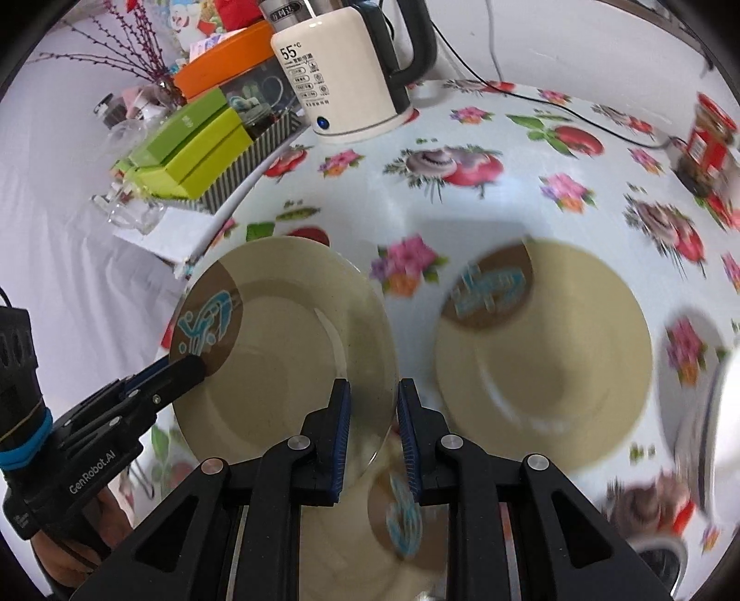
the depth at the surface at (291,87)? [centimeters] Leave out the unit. 40.5
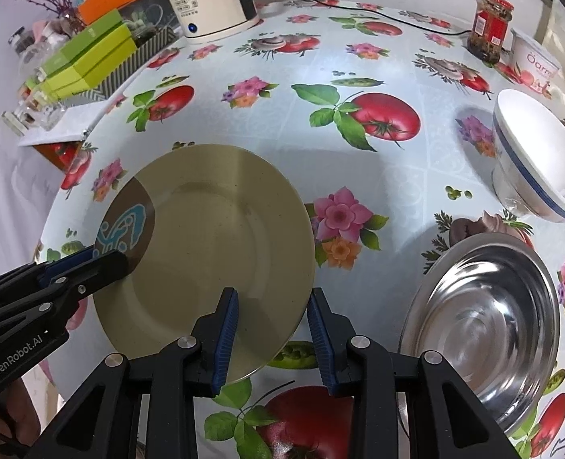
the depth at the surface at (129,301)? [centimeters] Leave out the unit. 13.1
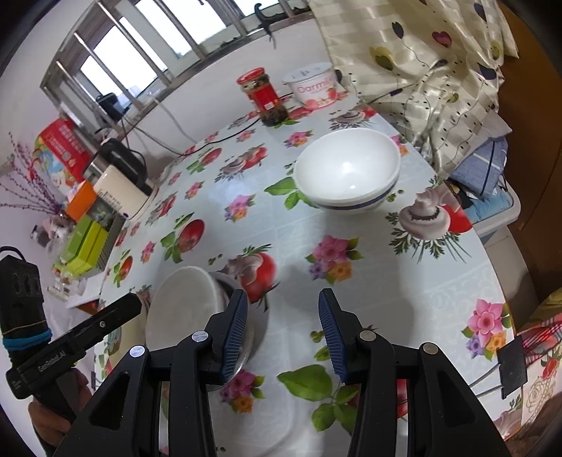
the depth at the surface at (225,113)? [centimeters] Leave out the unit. 59.1
